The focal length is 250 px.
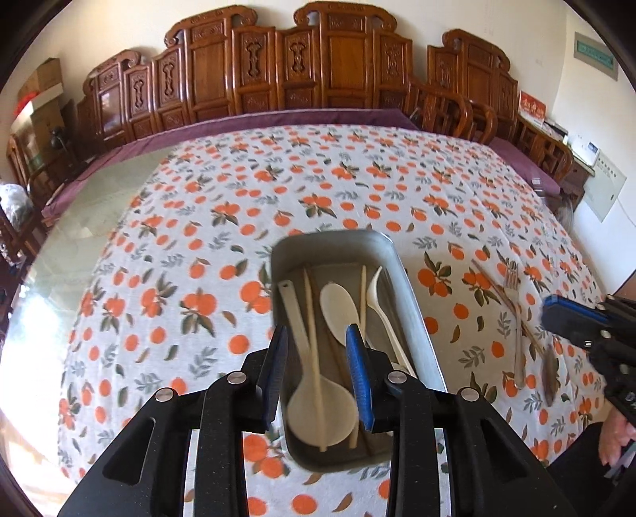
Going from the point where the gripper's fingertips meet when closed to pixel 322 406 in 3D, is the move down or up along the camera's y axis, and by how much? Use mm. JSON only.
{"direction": "down", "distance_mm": 71}

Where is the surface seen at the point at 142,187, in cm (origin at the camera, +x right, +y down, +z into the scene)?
(-38.8, -18.4, 41.7)

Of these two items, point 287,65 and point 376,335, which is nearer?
point 376,335

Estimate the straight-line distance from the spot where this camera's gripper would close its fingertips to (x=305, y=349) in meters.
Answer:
0.081

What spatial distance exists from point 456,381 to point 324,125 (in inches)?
25.33

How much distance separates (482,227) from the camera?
13.40 inches

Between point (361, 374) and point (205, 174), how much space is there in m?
0.477

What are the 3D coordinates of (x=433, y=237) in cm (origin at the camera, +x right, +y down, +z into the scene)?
(16.4, -4.7, 31.9)

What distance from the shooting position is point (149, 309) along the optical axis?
0.801 ft

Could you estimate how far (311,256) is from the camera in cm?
26.5

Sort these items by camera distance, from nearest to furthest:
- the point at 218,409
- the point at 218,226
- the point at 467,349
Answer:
the point at 218,409 → the point at 467,349 → the point at 218,226

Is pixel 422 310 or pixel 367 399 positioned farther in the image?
pixel 422 310

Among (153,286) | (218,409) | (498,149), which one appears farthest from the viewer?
(498,149)

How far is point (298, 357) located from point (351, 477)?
121 millimetres

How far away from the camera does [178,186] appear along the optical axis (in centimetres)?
40.5

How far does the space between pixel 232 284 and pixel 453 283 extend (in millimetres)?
268

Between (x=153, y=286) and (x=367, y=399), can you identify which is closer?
(x=367, y=399)

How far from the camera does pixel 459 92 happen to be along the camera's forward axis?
939mm

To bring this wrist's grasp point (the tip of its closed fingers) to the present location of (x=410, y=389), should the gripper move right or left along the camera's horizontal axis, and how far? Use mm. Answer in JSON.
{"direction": "right", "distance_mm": 31}

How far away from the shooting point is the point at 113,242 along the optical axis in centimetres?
31.5

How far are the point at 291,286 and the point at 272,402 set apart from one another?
180 mm

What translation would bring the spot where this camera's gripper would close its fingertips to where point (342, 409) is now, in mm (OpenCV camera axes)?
(20, 74, 39)

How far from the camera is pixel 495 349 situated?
21.6cm

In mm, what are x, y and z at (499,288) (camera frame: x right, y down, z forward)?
(248, 24, 267)

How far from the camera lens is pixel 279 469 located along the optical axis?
15.4 cm

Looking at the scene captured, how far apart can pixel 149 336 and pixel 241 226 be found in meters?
0.192

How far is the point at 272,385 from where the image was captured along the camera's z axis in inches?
3.15
